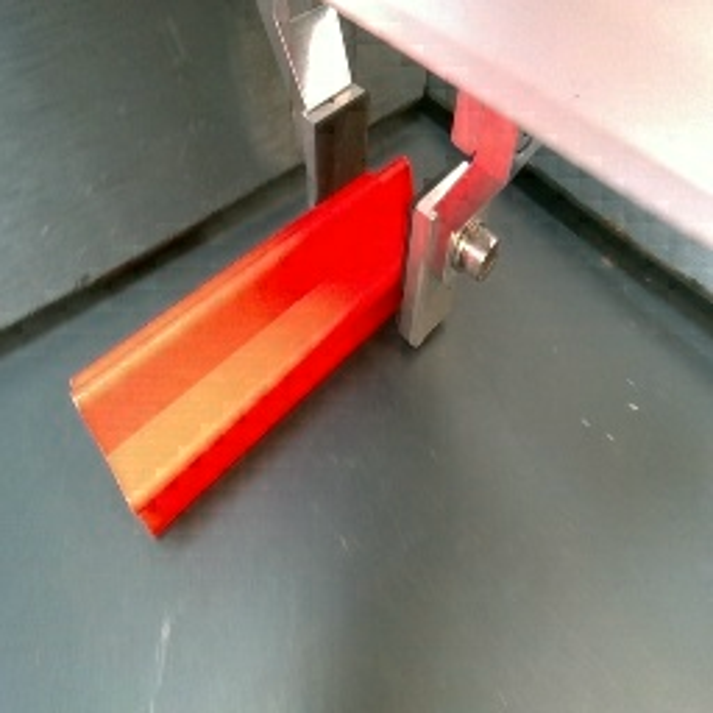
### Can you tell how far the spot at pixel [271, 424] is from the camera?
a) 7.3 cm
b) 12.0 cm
b

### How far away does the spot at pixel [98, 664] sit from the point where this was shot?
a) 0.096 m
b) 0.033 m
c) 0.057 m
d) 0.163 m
a

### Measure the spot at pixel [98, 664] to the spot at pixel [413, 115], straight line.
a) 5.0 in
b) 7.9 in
b

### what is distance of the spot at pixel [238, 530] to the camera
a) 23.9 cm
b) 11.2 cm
b

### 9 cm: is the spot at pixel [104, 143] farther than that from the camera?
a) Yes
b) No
a

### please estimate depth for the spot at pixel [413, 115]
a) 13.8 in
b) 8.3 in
b

